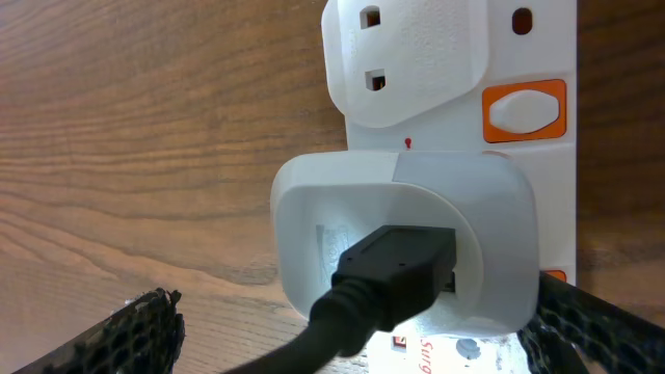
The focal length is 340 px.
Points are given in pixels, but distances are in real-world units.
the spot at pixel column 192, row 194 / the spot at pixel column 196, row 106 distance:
0.049 metres
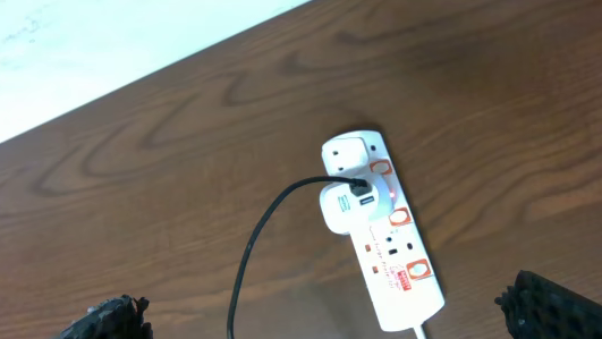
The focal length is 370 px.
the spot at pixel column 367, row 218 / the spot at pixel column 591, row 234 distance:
0.208 metres
